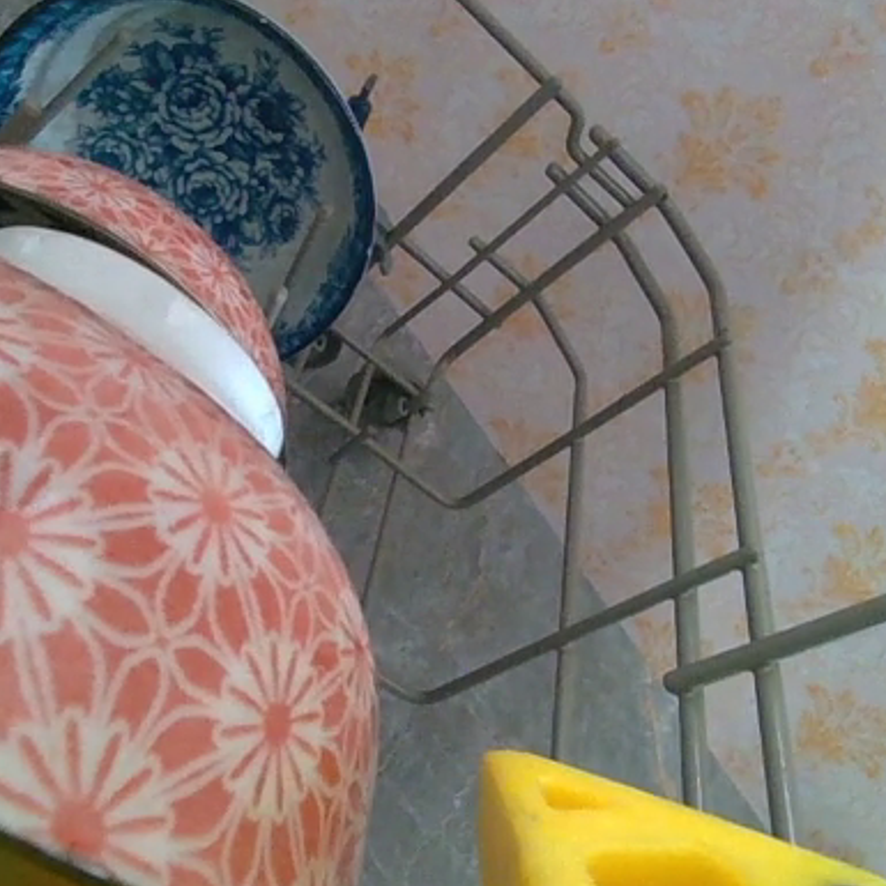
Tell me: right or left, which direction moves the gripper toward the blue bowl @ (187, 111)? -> Left.
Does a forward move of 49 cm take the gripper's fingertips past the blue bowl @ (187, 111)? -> Yes.
